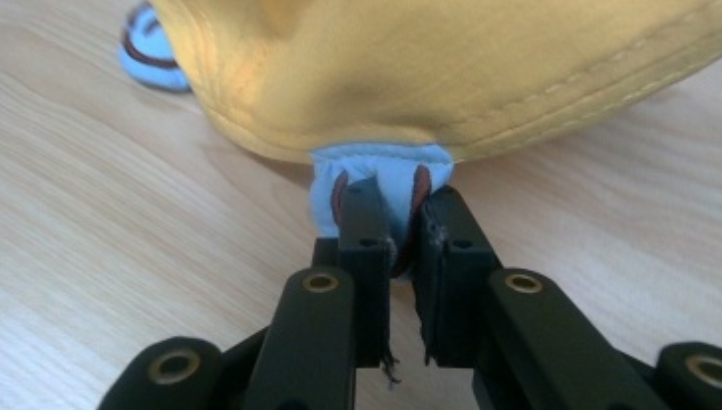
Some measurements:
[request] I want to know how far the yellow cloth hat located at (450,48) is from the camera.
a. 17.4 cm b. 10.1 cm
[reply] b. 10.1 cm
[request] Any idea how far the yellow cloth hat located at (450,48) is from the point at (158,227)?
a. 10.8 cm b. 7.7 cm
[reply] a. 10.8 cm
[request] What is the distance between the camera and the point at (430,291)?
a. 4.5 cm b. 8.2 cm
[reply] b. 8.2 cm
